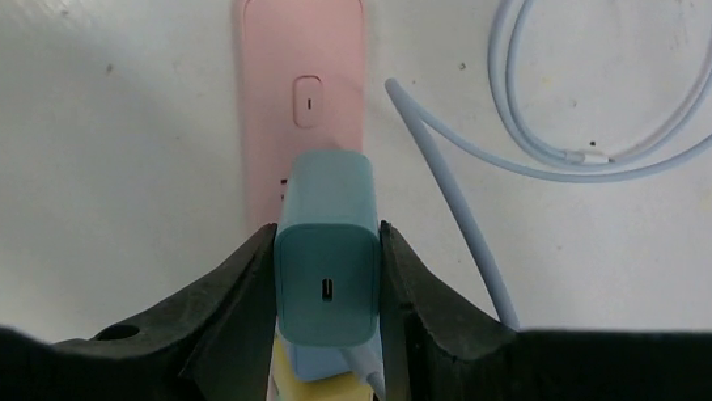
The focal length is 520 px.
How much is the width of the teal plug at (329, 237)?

Just about 27 millimeters.

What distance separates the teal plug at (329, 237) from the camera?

Around 129 millimeters.

